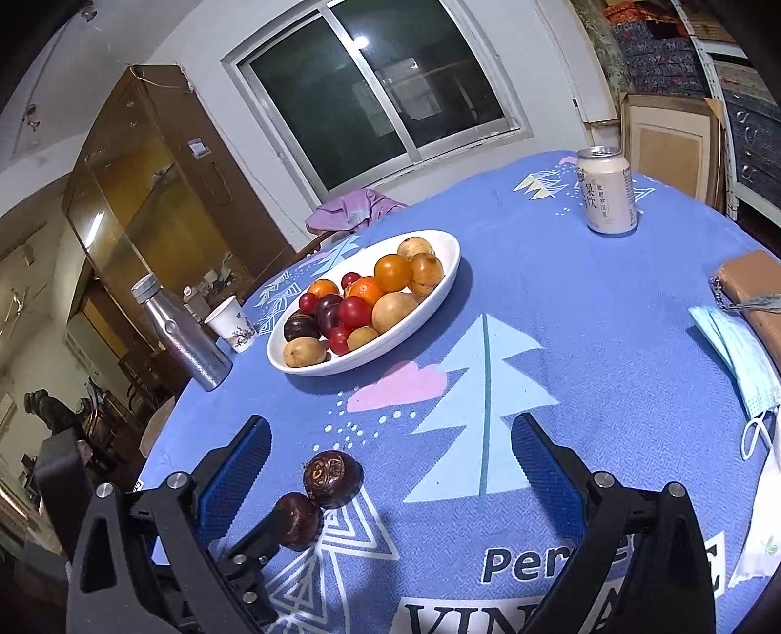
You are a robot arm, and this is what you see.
the depth move for the paper cup to reach the small yellow-tan fruit at column 305, row 350, relative to the camera, is closer
For the plate at column 445, row 245 to get to the paper cup, it must be dragged across the image to the left.
For the plate at column 445, row 245 to get to the small yellow-tan fruit at column 305, row 350, it must be dragged across the image to the left.
